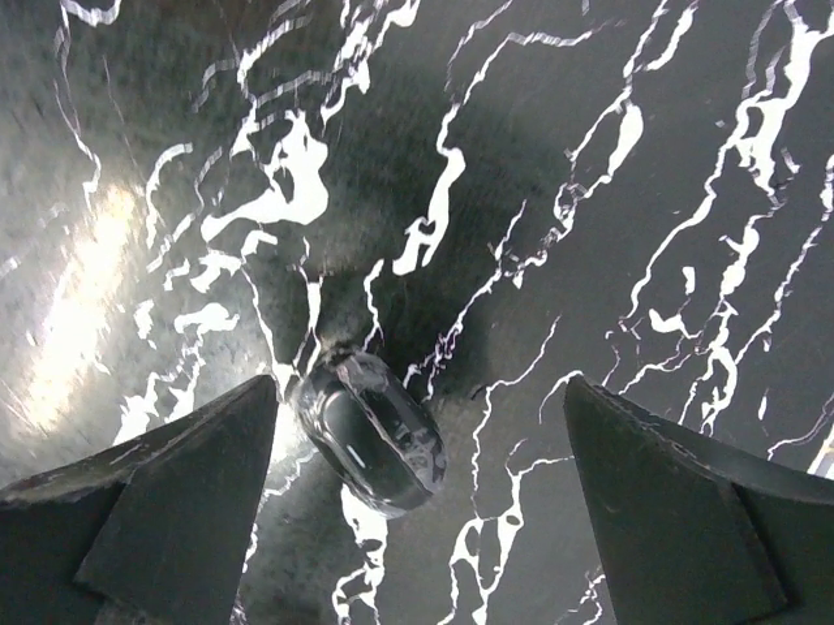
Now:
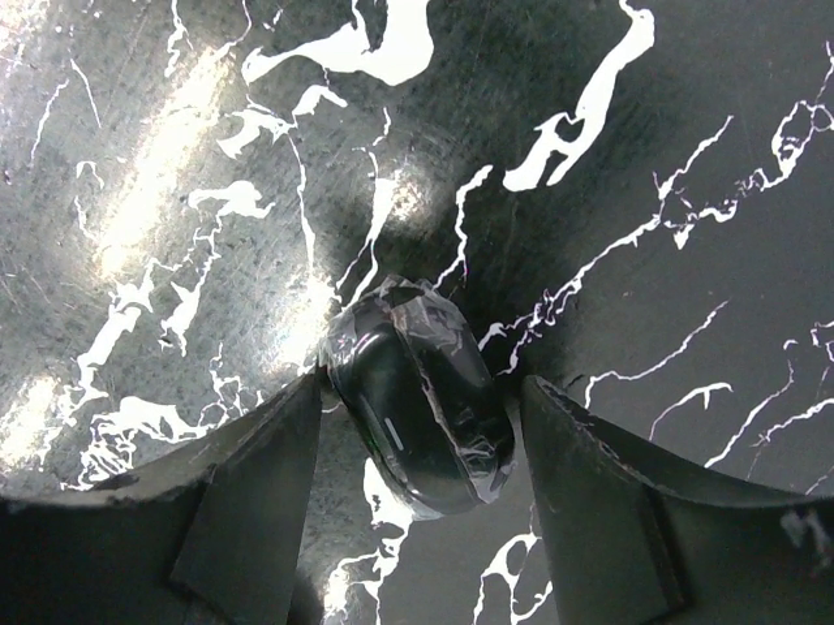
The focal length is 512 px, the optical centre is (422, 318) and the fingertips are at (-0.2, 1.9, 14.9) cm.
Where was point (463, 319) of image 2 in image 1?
[386, 366]
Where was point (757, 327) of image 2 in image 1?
[585, 328]
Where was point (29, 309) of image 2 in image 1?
[58, 435]
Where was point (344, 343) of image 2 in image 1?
[308, 400]
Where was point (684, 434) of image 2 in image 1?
[562, 413]
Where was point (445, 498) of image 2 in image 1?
[402, 495]
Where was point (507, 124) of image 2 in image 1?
[386, 232]
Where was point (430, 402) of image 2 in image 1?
[375, 426]
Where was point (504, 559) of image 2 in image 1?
[464, 545]
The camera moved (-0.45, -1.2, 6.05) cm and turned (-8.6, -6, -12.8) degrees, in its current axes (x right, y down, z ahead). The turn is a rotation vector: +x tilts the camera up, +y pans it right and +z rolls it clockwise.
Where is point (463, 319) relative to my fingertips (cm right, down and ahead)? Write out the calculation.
Match in image 1: (386, 366)
Lens distortion: small
Without the rotation = (386, 366) rotated by (8.6, 6, 12.8) degrees = (438, 286)
Shift in y = 286 - 319 = -33 px
Pixels from centre = 286 - 318 = -32 px
Depth = (focal length * move down - pixels from centre * move ahead) / shift = (512 * (-1.2) - (-32) * 6.05) / (-33) = (-614.4 - (-193.6)) / (-33) = -420.8 / (-33) = 12.8 cm
Right of the camera = (x - centre x) * depth / focal length = (463 - 422) * 12.8 / 512 = 1.0 cm
Down from the camera = (y - centre y) * depth / focal length = (319 - 318) * 12.8 / 512 = 0.0 cm
Offset = (right, down, depth) - fingertips = (1.0, 0.0, 12.8) - (-0.2, 1.9, 14.9) = (1.2, -1.9, -2.1) cm
Between the fingers? no
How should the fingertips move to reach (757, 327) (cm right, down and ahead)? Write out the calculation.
Match in image 1: (585, 328)
Lens distortion: small
Without the rotation = (585, 328) rotated by (8.6, 6, 12.8) degrees = (649, 294)
Shift in x = 649 - 757 = -108 px
Pixels from centre = 649 - 422 = 227 px
Depth = (focal length * move right - pixels from centre * move ahead) / shift = (512 * (-0.45) - 227 * 6.05) / (-108) = (-230.4 - 1373.35) / (-108) = -1603.75 / (-108) = 14.8 cm
Right of the camera = (x - centre x) * depth / focal length = (757 - 422) * 14.8 / 512 = 9.7 cm
Down from the camera = (y - centre y) * depth / focal length = (327 - 318) * 14.8 / 512 = 0.3 cm
Offset = (right, down, depth) - fingertips = (9.7, 0.3, 14.8) - (-0.2, 1.9, 14.9) = (9.9, -1.6, -0.1) cm
Between the fingers? no
